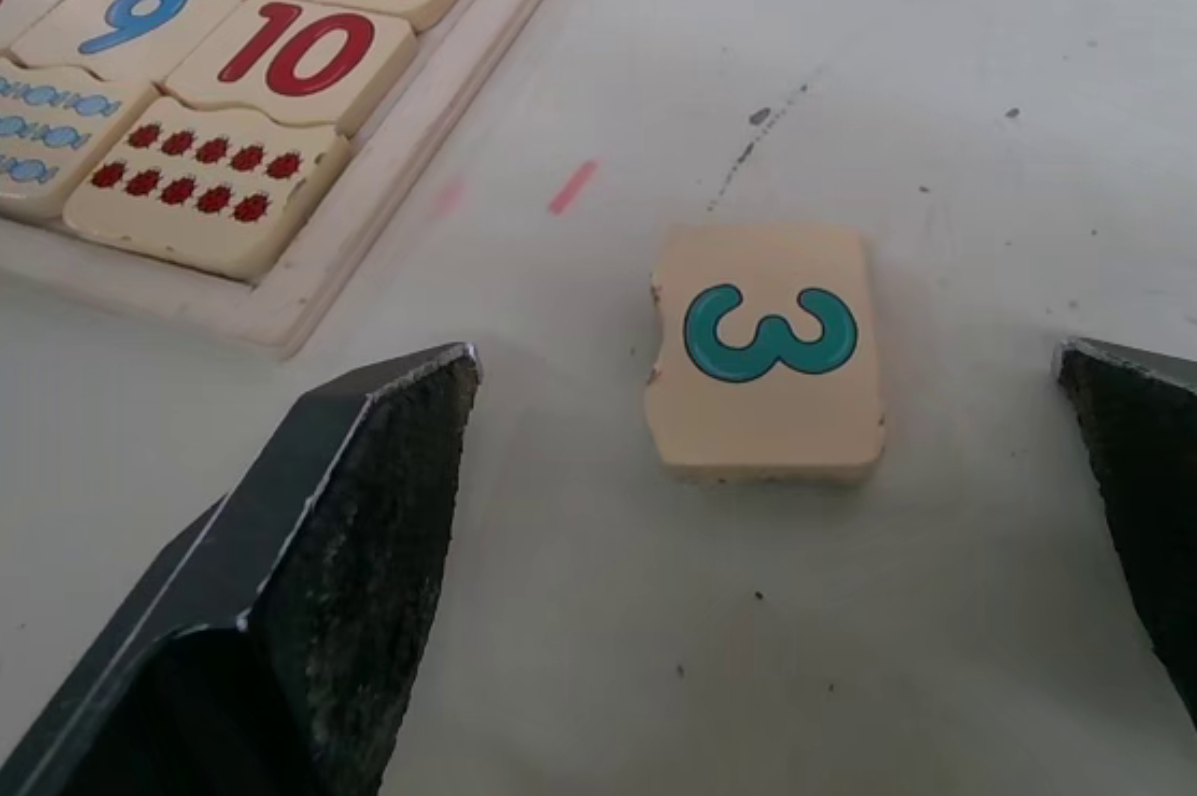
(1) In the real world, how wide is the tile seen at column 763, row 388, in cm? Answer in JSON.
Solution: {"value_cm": 2.6}
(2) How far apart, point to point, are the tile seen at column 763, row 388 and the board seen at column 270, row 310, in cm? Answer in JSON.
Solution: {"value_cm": 6.9}
